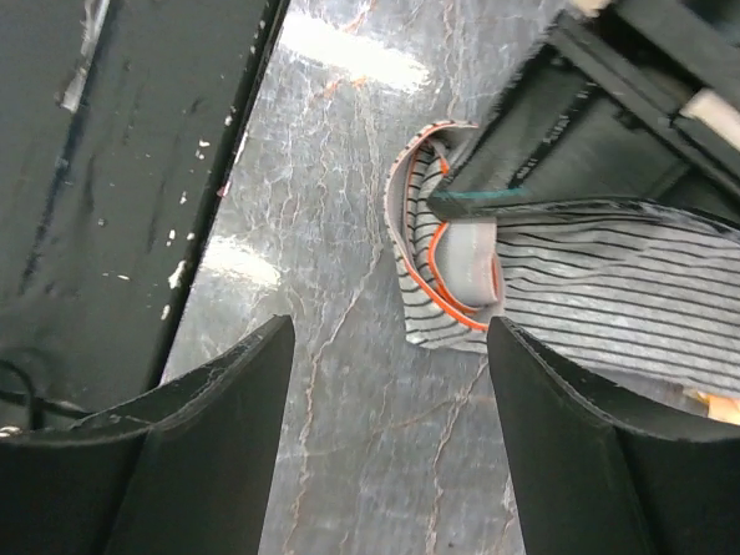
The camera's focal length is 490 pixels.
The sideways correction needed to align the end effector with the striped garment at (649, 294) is 12.3 cm to the right.
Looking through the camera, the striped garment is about 23.1 cm away.
